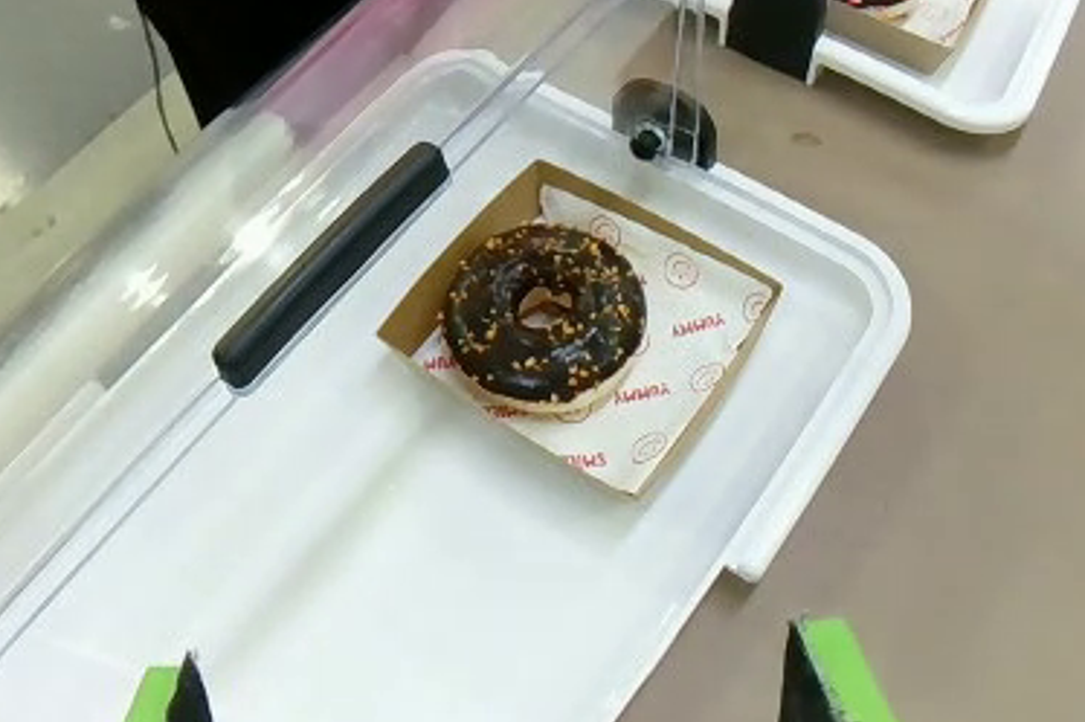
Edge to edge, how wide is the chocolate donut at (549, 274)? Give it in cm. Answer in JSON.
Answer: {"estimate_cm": 8.9}
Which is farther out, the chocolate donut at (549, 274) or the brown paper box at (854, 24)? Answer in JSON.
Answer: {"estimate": "brown paper box"}
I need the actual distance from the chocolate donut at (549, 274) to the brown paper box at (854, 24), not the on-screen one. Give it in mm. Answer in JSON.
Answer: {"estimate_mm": 254}
